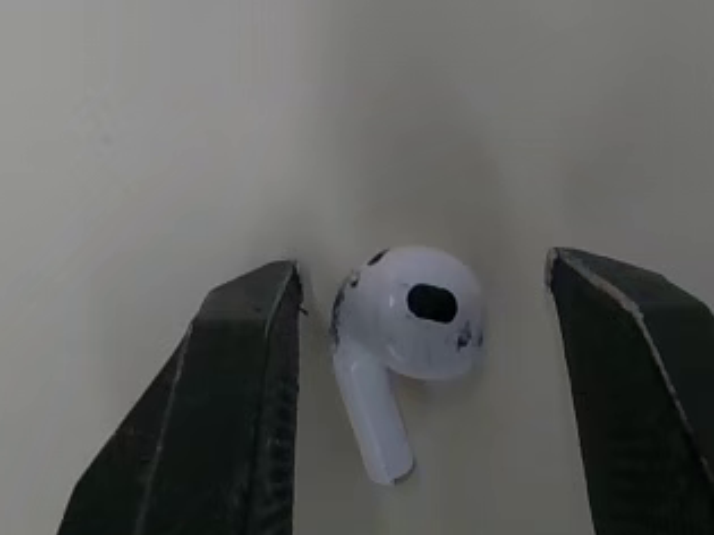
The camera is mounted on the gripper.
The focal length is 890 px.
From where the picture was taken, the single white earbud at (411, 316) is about 3.8 inches away.
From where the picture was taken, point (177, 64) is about 3.8 inches away.
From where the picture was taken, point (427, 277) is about 3.9 inches away.
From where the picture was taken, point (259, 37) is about 3.8 inches away.
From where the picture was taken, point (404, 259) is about 3.9 inches away.
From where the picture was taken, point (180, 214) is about 4.0 inches away.
